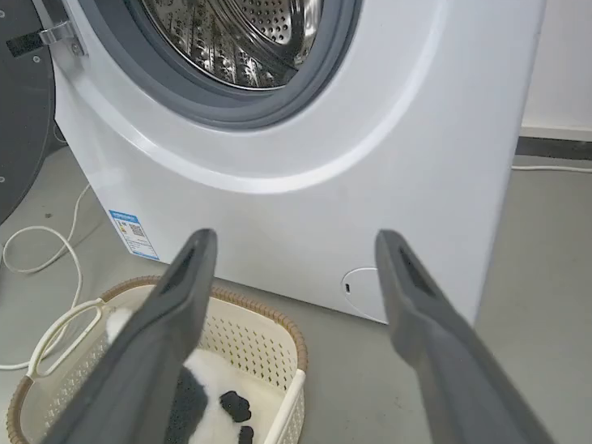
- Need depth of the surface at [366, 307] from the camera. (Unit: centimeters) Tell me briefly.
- Approximately 56cm.
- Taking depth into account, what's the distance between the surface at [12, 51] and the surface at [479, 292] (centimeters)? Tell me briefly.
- Roughly 60cm.
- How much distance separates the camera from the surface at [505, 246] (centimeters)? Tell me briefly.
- Approximately 69cm.
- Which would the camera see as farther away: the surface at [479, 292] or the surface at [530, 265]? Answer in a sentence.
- The surface at [530, 265], it's more distant.
